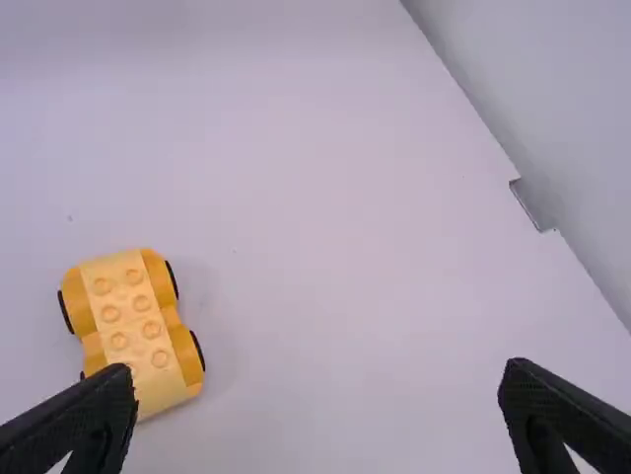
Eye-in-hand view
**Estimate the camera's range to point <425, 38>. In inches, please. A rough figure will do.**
20 inches

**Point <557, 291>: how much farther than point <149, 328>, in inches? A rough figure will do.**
7 inches

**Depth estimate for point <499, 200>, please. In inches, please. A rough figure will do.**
16 inches

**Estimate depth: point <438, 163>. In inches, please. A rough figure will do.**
16 inches

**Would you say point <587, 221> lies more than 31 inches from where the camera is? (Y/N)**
N

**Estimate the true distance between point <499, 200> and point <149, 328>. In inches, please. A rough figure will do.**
14 inches

